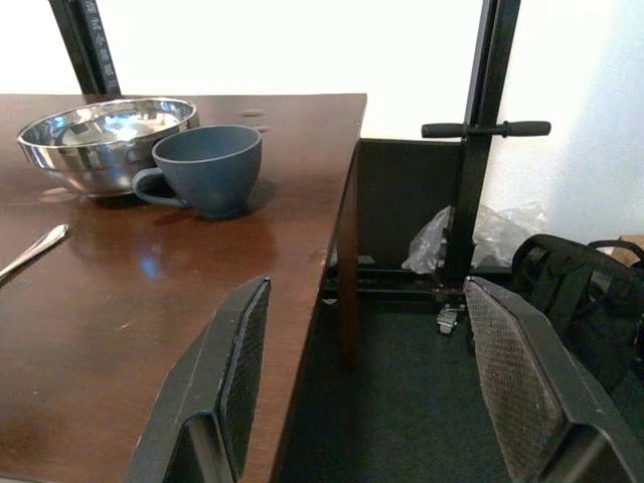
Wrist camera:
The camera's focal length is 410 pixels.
In this picture, how far from the camera is the surface at (10, 399)? -> 22.1 cm
How far is the surface at (154, 319) from the surface at (71, 53)? -> 88.1 cm
What's the depth to the surface at (191, 251)? -> 33.0 cm
How far is the surface at (71, 53) from me, looking through this camera? -> 88.0 cm
distance from camera to the surface at (161, 449)? -> 6.1 cm
What's the distance from my viewpoint to the surface at (165, 297)? -> 28.3 cm
I'd like the distance from the camera to the surface at (154, 319). -> 26.4 cm
The surface at (406, 449): less than 50 cm from camera? -> no
